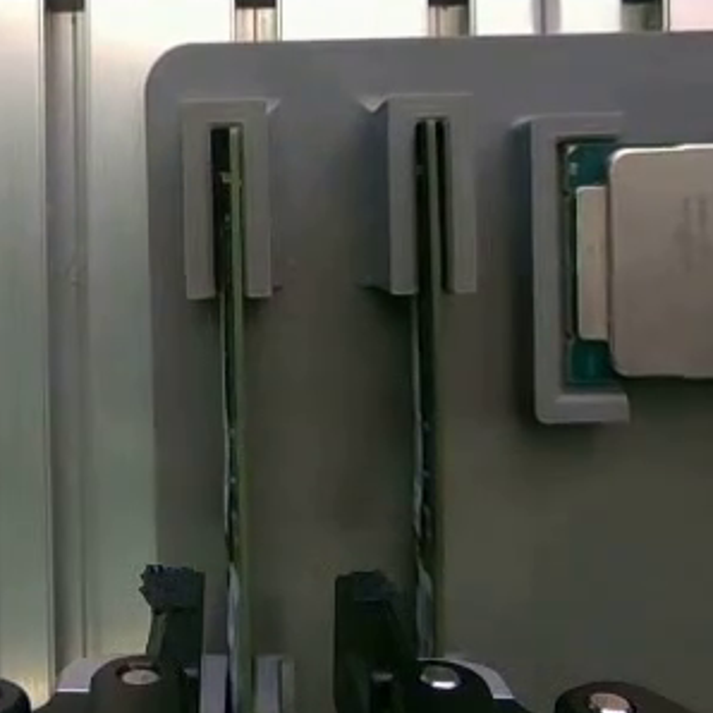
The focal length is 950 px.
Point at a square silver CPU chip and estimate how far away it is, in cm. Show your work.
Position in the image: (711, 223)
Edges: (710, 144), (710, 376)
Size in pixels = 376 - 144 = 232 px
True size ≈ 4.3 cm
Depth = focal length * true size / size in pixels = 950 * 4.3 / 232 = 17.6 cm
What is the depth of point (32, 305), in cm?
19.8
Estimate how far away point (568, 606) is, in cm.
18.7
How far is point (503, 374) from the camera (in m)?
0.186
